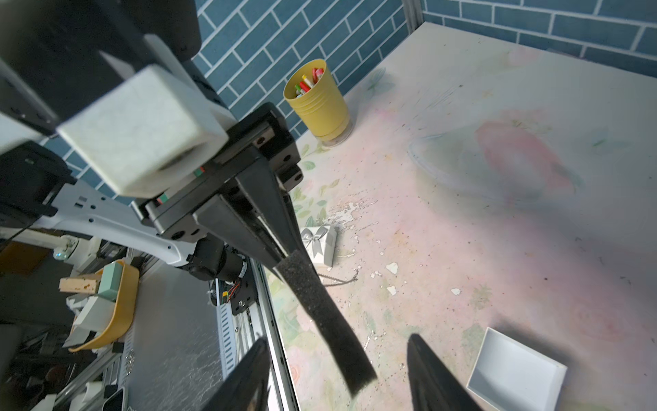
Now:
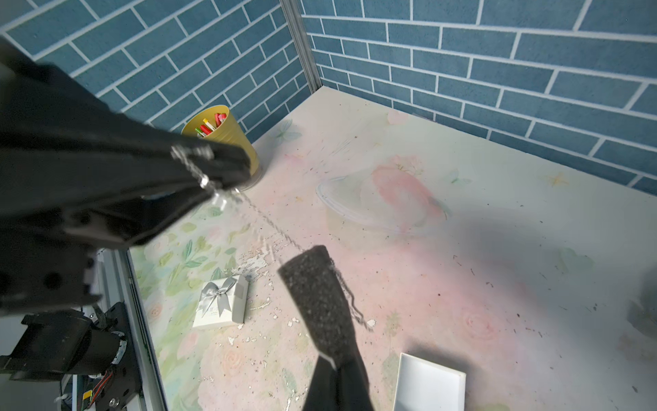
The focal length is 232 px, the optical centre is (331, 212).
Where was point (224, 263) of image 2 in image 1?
[316, 213]
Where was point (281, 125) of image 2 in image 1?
[372, 75]
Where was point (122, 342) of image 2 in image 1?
[244, 263]
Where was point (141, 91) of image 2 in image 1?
[252, 51]
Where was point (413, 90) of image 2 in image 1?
[555, 15]
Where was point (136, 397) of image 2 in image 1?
[254, 303]
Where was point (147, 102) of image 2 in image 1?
[257, 62]
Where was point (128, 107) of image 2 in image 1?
[242, 68]
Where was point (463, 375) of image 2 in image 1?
[563, 367]
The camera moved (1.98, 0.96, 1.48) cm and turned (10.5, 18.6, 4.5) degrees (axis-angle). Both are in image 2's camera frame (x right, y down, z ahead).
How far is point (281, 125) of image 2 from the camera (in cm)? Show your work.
Same point in image 1: (372, 75)
Lens distortion: small, but non-square pixels can throw off triangulation
Depth by eye ≈ 70.4 cm
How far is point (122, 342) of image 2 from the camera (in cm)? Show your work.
Same point in image 1: (244, 263)
Lens distortion: small, but non-square pixels can throw off triangulation
Depth by eye ≈ 42.5 cm
